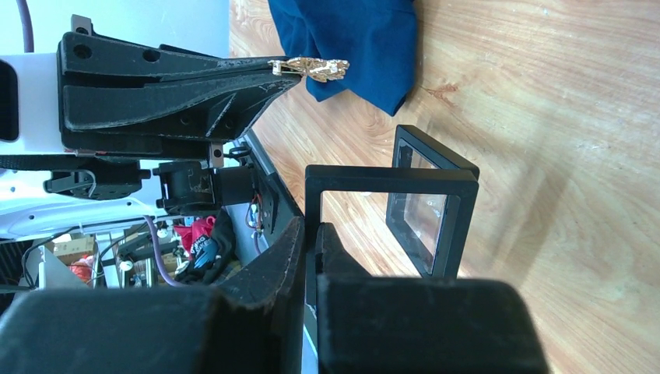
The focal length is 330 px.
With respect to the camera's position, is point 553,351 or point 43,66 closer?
point 553,351

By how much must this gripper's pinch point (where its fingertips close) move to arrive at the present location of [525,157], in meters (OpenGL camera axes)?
(0.096, 0.031, 0.000)

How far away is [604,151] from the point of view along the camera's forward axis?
123 millimetres

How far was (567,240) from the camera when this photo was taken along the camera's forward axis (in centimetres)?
13.7

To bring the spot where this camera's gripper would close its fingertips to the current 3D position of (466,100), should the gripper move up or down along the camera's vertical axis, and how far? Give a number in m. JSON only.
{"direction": "up", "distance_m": 0.063}

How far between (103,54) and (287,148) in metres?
0.264

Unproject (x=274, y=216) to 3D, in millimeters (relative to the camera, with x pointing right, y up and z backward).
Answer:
(-77, -47, -492)

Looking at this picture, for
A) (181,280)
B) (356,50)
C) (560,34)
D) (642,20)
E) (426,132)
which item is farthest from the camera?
(181,280)

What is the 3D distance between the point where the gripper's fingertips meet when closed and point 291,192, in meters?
0.291

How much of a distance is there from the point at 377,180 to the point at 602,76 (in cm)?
9.0

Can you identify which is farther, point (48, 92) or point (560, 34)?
point (48, 92)

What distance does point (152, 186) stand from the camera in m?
0.467

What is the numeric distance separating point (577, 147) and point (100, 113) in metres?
0.224

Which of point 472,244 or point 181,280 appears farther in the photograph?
point 181,280

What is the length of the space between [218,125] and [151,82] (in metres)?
0.049

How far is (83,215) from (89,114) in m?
0.350

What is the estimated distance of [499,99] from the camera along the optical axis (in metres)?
0.158

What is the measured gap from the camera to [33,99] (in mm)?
171

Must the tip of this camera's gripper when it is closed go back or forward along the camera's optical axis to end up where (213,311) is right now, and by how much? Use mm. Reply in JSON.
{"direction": "back", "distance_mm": 112}

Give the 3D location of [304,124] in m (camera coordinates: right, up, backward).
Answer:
(-0.024, 0.068, -0.373)

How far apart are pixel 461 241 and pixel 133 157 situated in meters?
0.193

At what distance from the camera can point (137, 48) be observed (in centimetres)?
18.2

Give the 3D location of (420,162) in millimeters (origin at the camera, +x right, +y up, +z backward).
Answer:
(48, 12, -172)

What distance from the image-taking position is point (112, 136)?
0.621 ft

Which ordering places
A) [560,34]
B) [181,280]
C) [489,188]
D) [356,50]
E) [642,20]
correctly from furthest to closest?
[181,280]
[356,50]
[489,188]
[560,34]
[642,20]

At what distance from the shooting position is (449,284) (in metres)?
0.034

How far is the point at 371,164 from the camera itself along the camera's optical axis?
0.858ft
